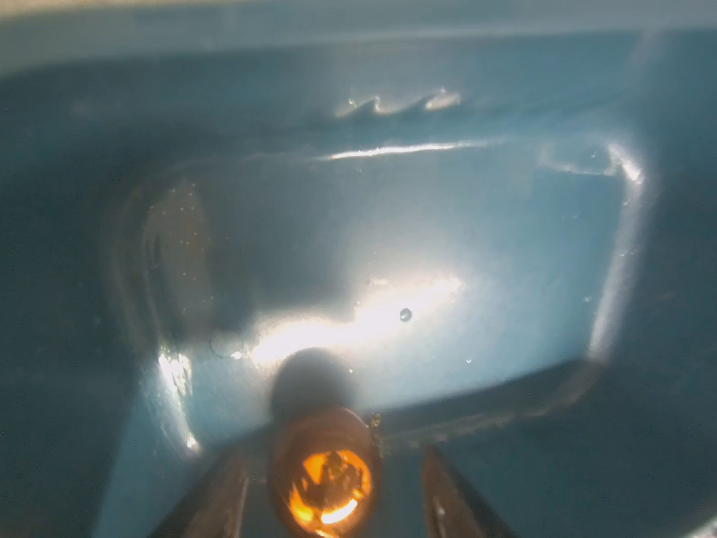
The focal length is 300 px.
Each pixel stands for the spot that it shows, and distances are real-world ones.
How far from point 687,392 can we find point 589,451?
0.150 feet

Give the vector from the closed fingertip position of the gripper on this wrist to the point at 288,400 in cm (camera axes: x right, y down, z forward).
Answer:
(-2.5, 0.2, 4.1)

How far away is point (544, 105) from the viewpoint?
11.8cm

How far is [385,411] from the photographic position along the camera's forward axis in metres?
0.149

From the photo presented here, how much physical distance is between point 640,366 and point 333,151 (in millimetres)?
173

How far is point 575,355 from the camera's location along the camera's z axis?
168mm

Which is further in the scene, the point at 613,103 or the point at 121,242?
the point at 613,103

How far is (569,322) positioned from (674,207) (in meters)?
0.060

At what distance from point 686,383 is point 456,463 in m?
0.103

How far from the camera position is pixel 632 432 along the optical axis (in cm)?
14.7

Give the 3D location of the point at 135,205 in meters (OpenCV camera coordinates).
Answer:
(-0.074, -0.020, 0.094)

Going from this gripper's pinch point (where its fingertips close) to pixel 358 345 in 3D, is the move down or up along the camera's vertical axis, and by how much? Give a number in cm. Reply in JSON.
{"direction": "up", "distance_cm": 2.2}

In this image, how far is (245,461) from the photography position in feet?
0.446

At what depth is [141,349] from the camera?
0.339ft

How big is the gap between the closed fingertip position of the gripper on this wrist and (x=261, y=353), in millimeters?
50

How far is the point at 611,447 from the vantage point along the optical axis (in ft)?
0.478

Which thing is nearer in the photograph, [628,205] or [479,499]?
[479,499]

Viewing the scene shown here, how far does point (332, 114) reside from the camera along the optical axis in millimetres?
100

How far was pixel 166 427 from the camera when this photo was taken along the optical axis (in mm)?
113

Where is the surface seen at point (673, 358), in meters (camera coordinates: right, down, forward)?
(0.139, 0.038, 0.144)

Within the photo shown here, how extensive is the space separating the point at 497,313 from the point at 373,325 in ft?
0.197

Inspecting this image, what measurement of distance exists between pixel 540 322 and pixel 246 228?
0.472 feet

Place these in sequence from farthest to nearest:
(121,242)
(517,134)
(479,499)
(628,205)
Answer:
(628,205) > (517,134) > (121,242) > (479,499)

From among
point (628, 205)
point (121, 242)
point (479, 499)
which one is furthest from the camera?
point (628, 205)

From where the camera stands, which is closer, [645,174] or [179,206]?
[179,206]

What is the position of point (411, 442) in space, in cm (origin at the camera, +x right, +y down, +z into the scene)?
(2.6, 8.3, 15.1)

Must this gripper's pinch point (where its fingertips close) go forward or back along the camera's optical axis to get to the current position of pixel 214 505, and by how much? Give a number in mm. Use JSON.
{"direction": "back", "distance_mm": 28}
